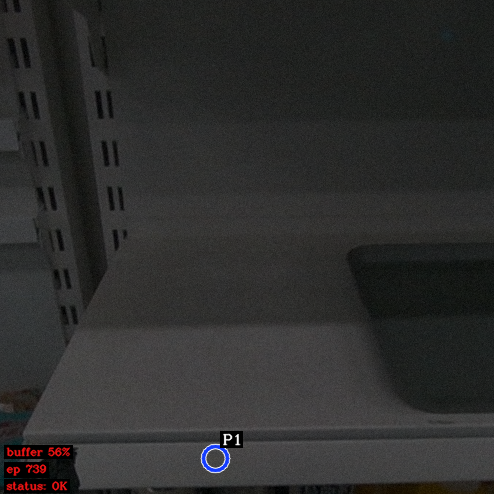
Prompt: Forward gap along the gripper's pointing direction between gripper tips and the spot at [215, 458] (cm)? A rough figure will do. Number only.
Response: 20

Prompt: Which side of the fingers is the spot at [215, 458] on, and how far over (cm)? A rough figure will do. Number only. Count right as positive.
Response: -3

